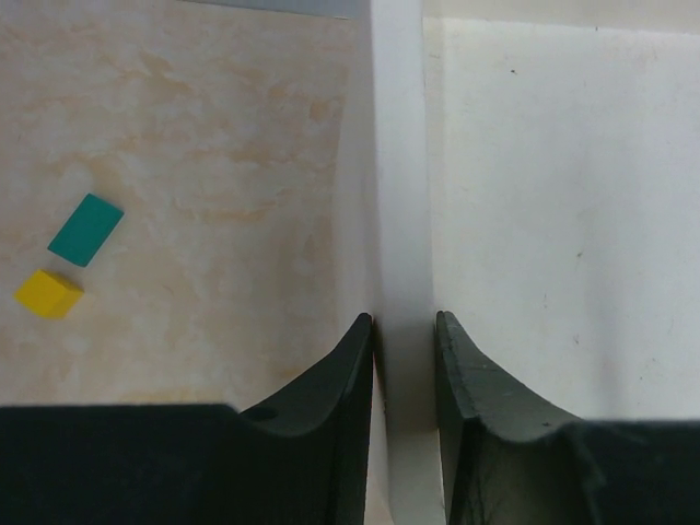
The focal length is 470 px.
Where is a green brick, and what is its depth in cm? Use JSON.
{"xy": [91, 223], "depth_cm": 34.9}
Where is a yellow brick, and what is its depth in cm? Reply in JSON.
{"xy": [49, 294], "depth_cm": 32.5}
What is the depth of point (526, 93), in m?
0.174
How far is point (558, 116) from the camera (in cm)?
17.5
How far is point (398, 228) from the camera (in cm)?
12.7
